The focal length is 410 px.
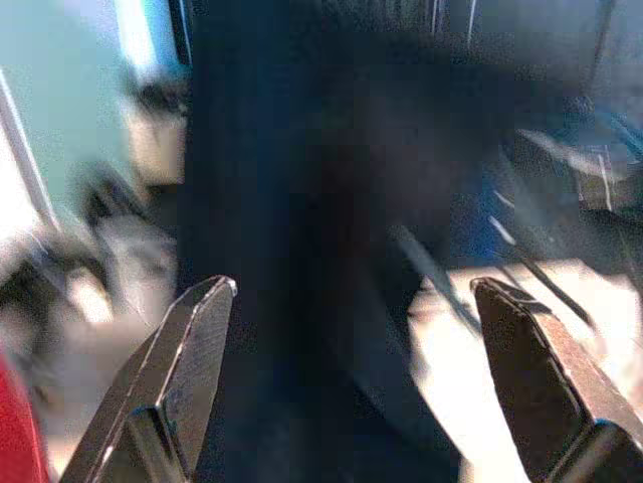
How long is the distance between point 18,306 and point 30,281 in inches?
2.20

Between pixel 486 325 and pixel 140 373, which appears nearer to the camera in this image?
pixel 140 373

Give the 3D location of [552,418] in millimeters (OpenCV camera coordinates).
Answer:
(40, 32, 72)

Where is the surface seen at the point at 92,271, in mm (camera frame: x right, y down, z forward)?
(-548, 76, 947)

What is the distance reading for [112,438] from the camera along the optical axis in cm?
6.3

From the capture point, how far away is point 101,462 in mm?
61

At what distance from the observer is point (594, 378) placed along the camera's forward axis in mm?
72

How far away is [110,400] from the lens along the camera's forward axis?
6.9 cm

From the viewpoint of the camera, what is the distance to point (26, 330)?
0.838 meters

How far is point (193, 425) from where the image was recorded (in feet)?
0.250

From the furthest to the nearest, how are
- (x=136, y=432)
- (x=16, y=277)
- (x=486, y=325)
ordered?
(x=16, y=277) → (x=486, y=325) → (x=136, y=432)

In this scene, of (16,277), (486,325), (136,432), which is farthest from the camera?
(16,277)

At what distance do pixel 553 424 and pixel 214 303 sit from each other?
7.2cm

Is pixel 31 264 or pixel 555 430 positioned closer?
pixel 555 430

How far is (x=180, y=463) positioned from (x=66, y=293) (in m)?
0.983

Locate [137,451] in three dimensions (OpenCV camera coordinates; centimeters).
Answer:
(-3.1, 3.5, 6.5)

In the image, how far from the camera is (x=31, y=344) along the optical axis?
0.836 meters

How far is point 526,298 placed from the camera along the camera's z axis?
0.316ft

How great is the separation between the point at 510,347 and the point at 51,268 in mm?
1035

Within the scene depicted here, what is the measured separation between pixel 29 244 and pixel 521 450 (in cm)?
107.2

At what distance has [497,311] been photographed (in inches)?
3.68
